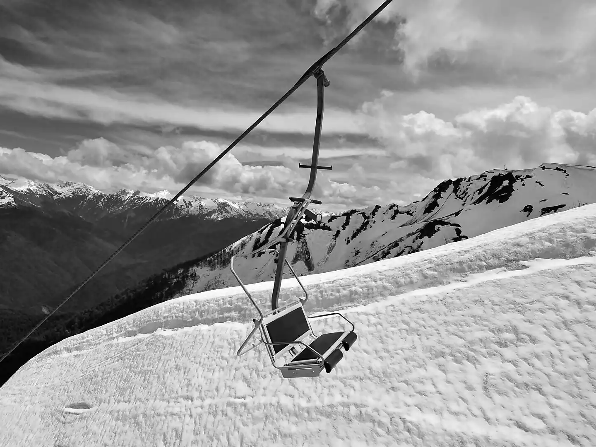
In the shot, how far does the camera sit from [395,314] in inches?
394

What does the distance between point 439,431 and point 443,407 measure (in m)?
0.50

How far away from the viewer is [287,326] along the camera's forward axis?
7.45 meters

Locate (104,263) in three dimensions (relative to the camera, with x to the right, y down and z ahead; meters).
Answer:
(-3.75, 0.78, 7.32)

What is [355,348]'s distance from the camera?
964cm

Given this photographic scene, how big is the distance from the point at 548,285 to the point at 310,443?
6.18 metres

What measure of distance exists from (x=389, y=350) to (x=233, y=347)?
4.52 metres

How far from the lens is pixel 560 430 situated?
6781 millimetres

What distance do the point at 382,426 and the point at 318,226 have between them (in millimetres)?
5058

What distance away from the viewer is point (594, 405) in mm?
6939

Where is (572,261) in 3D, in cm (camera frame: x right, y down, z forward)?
(616, 87, 909)

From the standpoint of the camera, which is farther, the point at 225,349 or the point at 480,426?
the point at 225,349

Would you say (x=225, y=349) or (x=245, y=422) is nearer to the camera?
(x=245, y=422)

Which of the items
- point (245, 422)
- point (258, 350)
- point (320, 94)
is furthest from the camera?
point (258, 350)

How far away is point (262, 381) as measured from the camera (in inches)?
389

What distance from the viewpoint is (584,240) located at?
934 centimetres

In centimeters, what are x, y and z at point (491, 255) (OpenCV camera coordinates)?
(493, 84, 1018)

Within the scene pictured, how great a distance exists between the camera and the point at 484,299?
9210 mm

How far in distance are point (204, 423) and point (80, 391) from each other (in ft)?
18.2

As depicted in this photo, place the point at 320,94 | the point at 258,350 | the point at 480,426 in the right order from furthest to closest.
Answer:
the point at 258,350 → the point at 480,426 → the point at 320,94

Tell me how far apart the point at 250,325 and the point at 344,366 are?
3478 millimetres

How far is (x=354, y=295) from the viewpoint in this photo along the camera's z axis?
36.7 feet

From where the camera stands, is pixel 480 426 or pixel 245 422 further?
pixel 245 422
